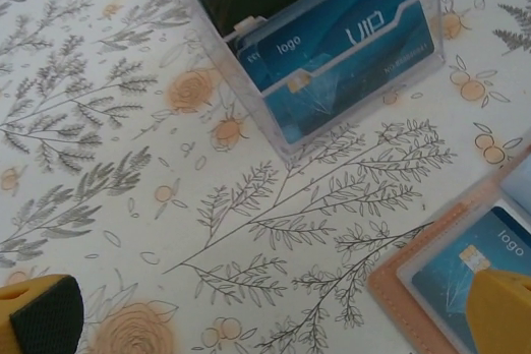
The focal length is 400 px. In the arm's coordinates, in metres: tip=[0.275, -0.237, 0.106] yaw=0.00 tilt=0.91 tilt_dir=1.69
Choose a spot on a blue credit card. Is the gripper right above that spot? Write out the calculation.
Blue credit card: pixel (495, 242)
Going straight down, the gripper lands at: (307, 315)
Gap right in the picture ≈ 0.083 m
Gap up in the picture ≈ 0.027 m
Picture right, in the arm's axes = (cos(yaw), sin(yaw)) = (cos(0.00), sin(0.00)) = (1.000, 0.000)
Picture up, in the arm's axes = (-sin(yaw), cos(yaw)) = (0.000, 1.000)
Move = gap right × picture right + gap up × picture up = 0.083 × (1.000, 0.000) + 0.027 × (0.000, 1.000) = (0.083, 0.027) m
Goal = tip + move = (0.275, -0.237) + (0.083, 0.027) = (0.358, -0.210) m
Distance to move = √(0.083² + 0.027²) = 0.087 m
Lined up (within 0.02 m)? 0.087 ≥ 0.02, so no
